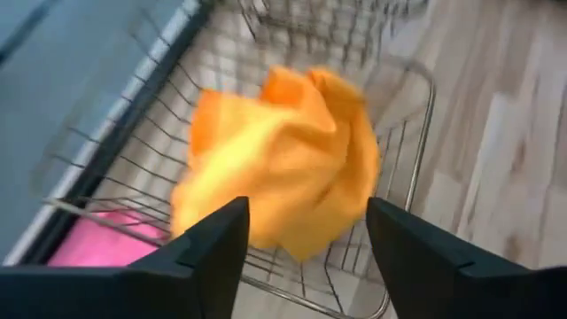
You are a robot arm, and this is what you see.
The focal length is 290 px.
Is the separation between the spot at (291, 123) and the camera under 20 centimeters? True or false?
False.

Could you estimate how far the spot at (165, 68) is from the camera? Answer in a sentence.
The spot at (165, 68) sits about 37.5 centimeters away.

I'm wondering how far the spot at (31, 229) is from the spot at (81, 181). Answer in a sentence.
I get 7.0 centimeters.

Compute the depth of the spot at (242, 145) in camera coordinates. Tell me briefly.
Around 22.8 centimeters.

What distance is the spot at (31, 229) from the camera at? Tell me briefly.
31.1 centimeters from the camera.

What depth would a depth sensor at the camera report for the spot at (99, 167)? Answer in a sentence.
Its depth is about 33.3 centimeters.

